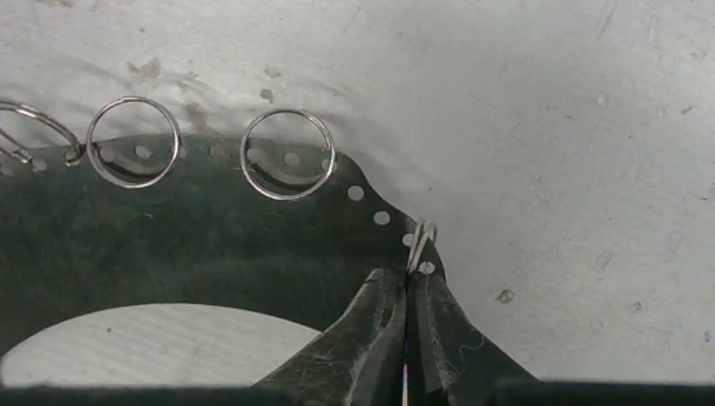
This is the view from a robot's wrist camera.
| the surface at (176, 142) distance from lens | 17 cm |
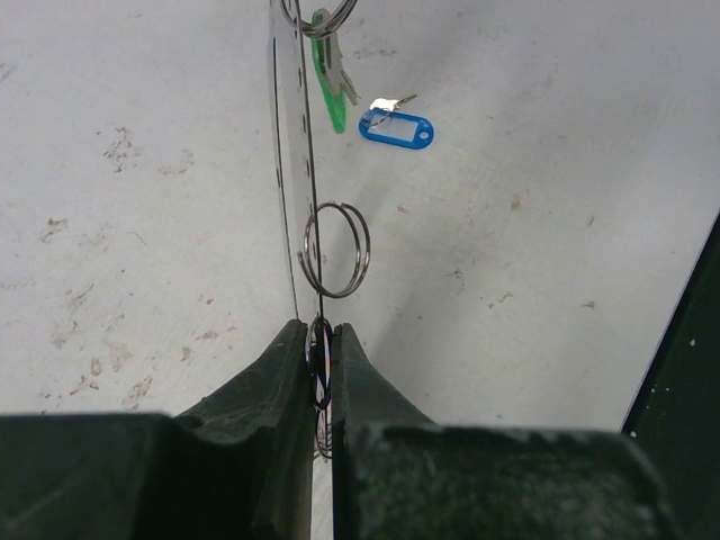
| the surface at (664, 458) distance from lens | 23 cm |
